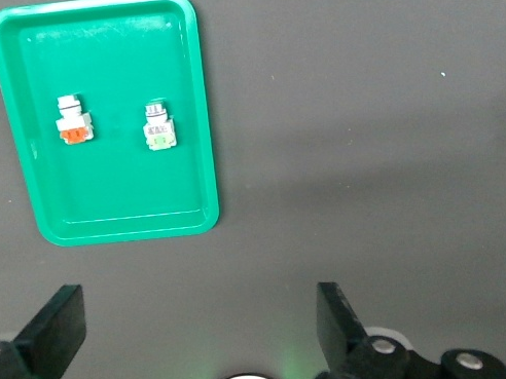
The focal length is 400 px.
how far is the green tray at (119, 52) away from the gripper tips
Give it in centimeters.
about 44.1 centimeters
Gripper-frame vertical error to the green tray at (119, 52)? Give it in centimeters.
17.2 centimeters up
